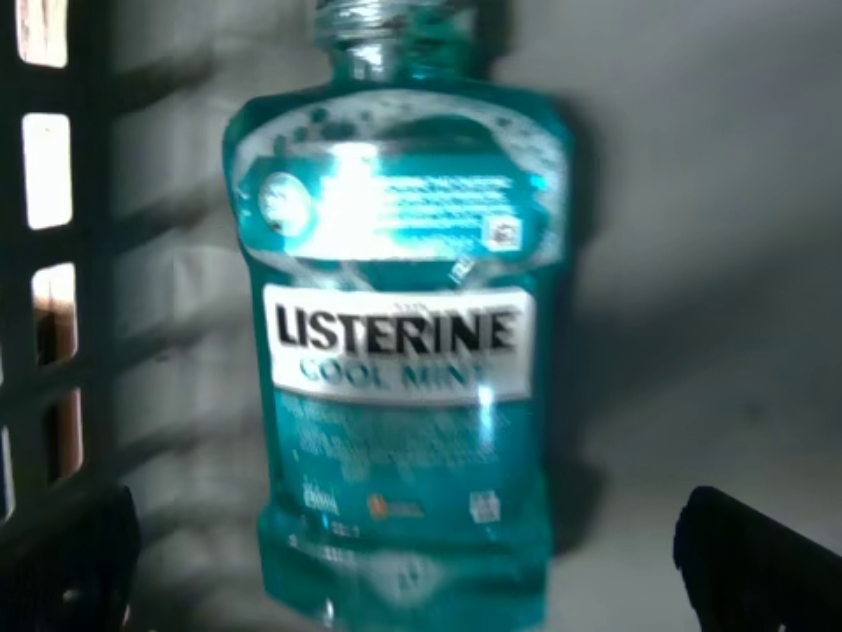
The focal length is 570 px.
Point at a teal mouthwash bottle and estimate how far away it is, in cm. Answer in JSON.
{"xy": [400, 165], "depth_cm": 10.5}
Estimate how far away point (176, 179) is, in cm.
14.5
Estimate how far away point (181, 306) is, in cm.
15.5
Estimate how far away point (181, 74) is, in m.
0.14
